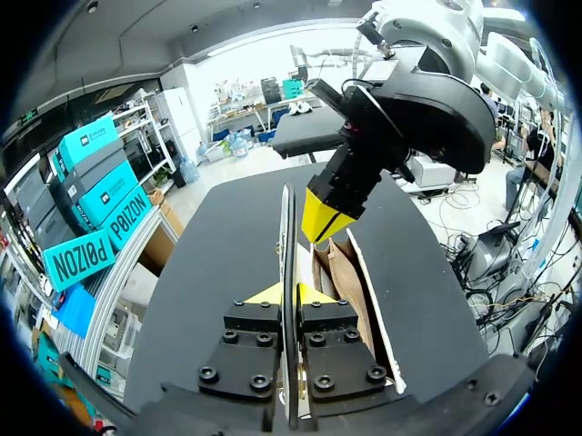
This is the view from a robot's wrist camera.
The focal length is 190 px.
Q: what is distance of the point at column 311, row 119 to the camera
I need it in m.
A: 1.473
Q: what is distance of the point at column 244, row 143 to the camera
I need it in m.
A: 3.582
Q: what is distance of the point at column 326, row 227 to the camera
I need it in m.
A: 0.162
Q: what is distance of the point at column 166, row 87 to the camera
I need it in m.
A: 3.065
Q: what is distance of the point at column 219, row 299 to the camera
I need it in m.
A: 0.356
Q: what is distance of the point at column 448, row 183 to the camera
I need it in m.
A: 1.451
